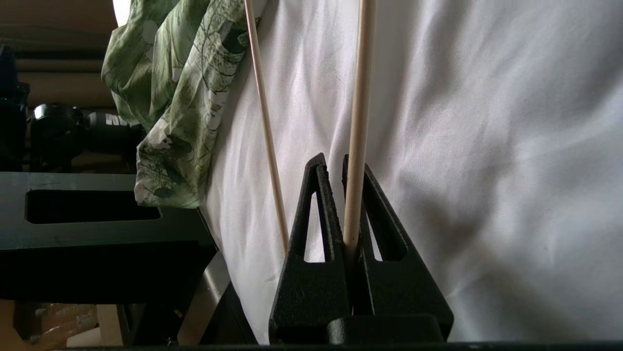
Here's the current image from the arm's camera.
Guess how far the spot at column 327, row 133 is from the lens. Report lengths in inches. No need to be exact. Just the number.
6
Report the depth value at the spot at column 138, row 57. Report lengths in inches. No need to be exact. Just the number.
13
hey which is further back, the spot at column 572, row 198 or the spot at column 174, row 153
spot at column 174, row 153
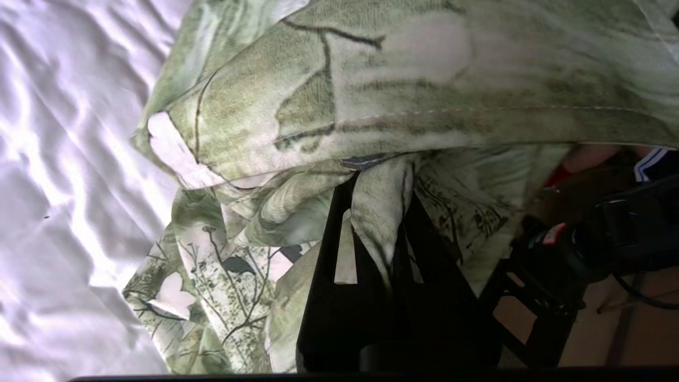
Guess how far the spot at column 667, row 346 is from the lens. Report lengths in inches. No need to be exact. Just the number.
59
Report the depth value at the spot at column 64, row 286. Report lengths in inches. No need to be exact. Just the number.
11
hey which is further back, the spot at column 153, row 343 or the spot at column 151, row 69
spot at column 151, row 69
